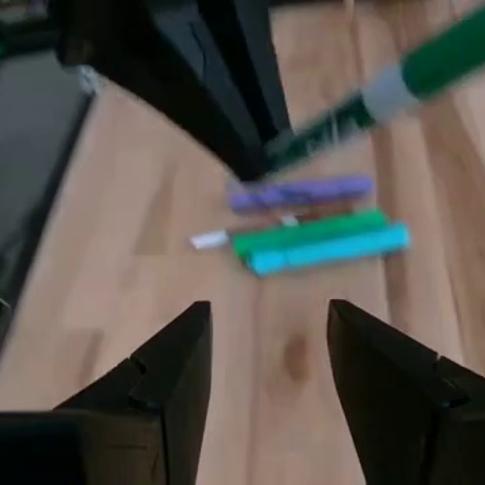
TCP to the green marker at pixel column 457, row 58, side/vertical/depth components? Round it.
Right 1 in, up 2 in, back 0 in
